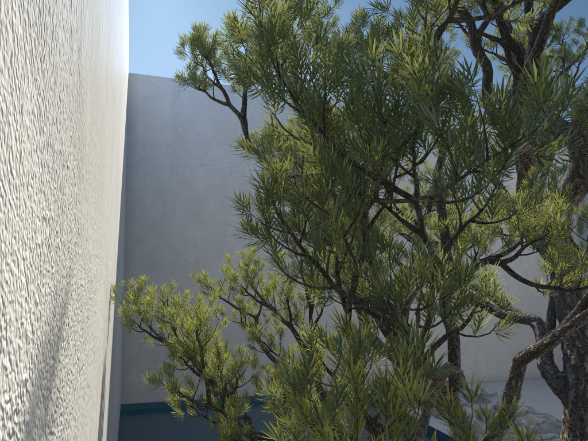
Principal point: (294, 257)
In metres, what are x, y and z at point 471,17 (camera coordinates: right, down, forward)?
(0.35, -0.47, 0.99)

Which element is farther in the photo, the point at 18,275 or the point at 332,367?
the point at 332,367

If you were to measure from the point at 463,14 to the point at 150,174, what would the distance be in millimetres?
3225

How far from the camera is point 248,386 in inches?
177

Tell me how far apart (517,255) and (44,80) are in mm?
911

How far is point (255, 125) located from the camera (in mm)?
4574

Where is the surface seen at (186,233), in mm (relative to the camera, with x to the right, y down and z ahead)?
(-925, -206, 4363)

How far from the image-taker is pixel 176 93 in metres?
4.37

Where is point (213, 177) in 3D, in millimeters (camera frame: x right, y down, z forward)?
(-702, -703, 4450)

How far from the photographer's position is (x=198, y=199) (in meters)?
4.40

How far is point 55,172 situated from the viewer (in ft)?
1.50

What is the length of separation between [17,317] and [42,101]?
17cm

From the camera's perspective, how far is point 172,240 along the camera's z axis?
170 inches

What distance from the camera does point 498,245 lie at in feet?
17.5

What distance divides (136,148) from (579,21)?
129 inches

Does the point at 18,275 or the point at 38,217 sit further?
the point at 38,217

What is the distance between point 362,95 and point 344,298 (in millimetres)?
267

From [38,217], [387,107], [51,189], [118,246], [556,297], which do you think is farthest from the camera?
[118,246]

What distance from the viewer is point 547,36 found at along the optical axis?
130 centimetres

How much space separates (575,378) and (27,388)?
1985 millimetres

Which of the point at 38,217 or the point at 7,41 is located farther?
the point at 38,217

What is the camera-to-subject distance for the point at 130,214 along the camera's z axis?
13.9 ft

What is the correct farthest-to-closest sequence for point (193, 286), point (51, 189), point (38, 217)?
point (193, 286), point (51, 189), point (38, 217)
